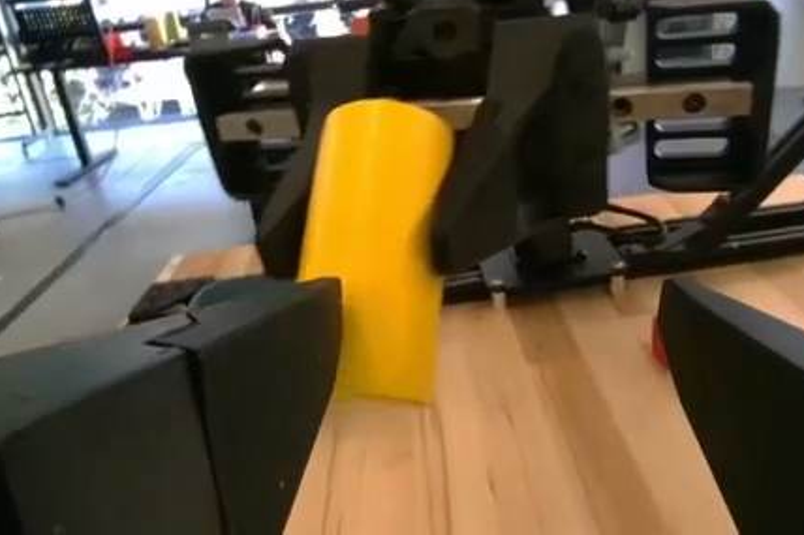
the yellow block @ [386, 139] forward separation from the jaw tips along the gripper's pointing direction: 2.2 centimeters
the yellow block @ [386, 139] lateral position vs fingertips: Left: 2.2 centimeters
in-hand camera vertical offset from the gripper's centerline to the yellow block @ [386, 139]: Up: 2.6 centimeters
